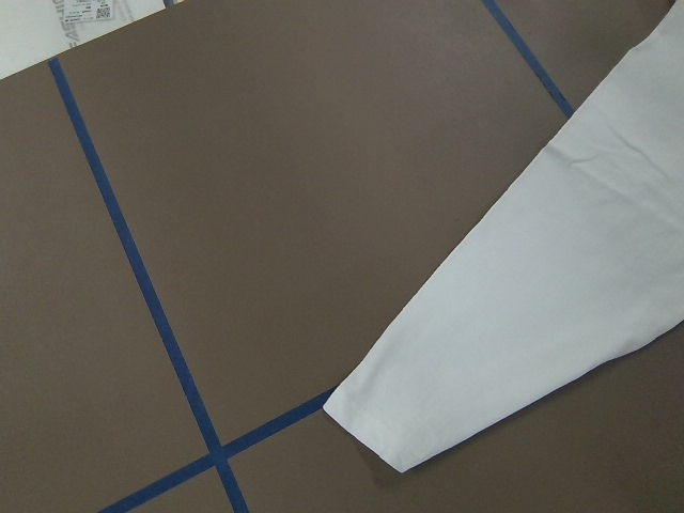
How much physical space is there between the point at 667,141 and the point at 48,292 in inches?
21.68

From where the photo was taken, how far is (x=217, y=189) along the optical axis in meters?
0.434

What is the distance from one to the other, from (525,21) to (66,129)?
441 mm

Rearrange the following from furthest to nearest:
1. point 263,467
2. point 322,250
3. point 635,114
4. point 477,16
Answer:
1. point 477,16
2. point 635,114
3. point 322,250
4. point 263,467

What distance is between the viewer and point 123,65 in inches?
18.43

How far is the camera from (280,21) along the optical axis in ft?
1.572

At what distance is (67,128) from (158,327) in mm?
207

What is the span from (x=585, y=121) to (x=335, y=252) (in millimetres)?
256

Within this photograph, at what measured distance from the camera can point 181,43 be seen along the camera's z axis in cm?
47.4

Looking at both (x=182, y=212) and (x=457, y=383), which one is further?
(x=182, y=212)

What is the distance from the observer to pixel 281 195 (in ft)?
1.420

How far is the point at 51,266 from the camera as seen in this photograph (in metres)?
0.418

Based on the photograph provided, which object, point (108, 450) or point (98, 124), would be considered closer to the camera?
point (108, 450)

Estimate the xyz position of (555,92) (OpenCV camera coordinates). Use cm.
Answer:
(19.6, -15.4, 45.7)

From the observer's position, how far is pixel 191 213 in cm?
42.9

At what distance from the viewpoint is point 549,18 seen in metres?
0.478

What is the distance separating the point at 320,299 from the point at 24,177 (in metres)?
0.285

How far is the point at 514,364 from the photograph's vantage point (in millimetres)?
391

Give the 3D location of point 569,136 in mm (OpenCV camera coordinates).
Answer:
(202, -110, 444)

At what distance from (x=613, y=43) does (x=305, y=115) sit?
0.990ft

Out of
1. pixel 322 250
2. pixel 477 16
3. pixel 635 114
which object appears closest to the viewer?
pixel 322 250

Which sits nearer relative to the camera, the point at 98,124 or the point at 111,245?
the point at 111,245

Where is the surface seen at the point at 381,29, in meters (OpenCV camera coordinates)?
(0.037, -0.220, 0.476)
